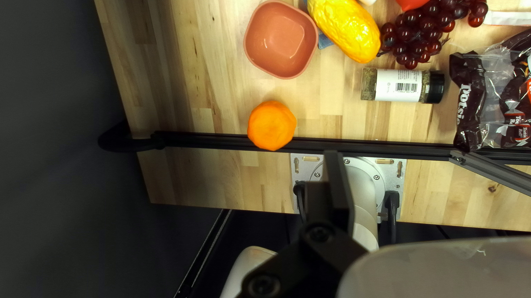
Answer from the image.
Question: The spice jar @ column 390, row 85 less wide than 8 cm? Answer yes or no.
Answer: yes

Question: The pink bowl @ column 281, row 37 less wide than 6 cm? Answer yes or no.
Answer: no

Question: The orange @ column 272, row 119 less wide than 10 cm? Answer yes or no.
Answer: yes

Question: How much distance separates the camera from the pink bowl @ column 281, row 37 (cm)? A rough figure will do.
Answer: 50 cm

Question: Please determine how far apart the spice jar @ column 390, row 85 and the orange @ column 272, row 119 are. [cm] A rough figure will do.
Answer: 17 cm

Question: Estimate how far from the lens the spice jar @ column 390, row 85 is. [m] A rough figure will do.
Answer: 0.47 m

